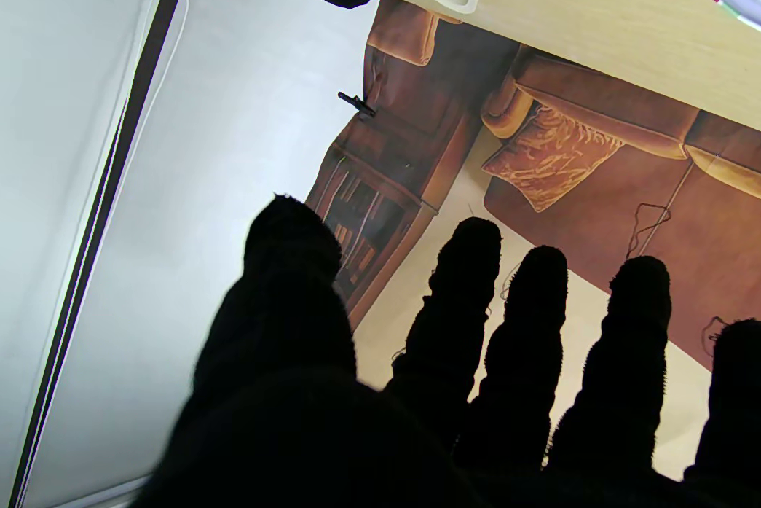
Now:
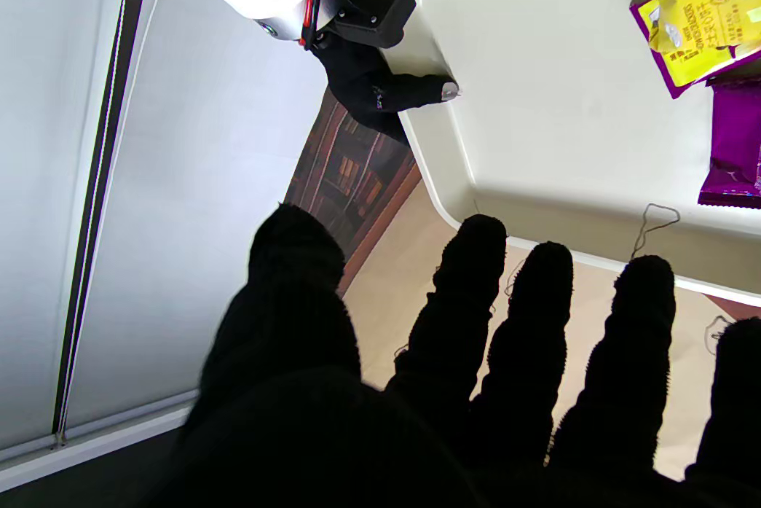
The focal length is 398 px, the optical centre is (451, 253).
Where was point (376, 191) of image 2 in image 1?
[369, 257]
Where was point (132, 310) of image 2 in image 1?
[109, 383]
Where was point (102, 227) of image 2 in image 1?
[86, 295]
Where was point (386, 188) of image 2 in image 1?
[379, 254]
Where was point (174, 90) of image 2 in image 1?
[173, 163]
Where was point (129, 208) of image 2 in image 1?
[117, 276]
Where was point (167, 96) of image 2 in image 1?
[165, 169]
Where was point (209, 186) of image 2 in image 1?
[200, 253]
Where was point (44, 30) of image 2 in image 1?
[50, 109]
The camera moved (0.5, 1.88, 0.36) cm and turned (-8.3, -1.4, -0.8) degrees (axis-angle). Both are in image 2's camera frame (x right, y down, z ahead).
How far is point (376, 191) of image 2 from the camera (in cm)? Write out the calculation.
Match in image 1: (369, 257)
Lens distortion: small
Corrected for the turn = (369, 257) rotated by (8.3, 1.4, 0.8) degrees = (379, 198)
Disparity in y = 198 - 191 = 7 px, too small to triangulate
Estimated depth ~ 105.3 cm
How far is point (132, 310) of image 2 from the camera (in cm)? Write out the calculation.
Match in image 1: (109, 383)
Lens distortion: small
Corrected for the turn = (109, 383) rotated by (8.3, 1.4, 0.8) degrees = (135, 315)
Disparity in y = 315 - 310 = 5 px, too small to triangulate
Estimated depth ~ 138.3 cm
